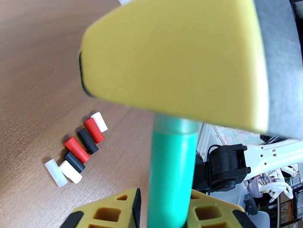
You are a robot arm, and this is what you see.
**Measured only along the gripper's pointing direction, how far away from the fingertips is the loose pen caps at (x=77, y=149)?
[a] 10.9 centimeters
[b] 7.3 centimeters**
a

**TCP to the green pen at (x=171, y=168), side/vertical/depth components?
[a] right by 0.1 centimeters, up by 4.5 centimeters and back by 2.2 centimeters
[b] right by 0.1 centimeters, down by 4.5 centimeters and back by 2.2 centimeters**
a

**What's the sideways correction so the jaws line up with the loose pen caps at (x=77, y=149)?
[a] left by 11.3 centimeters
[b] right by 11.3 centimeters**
a

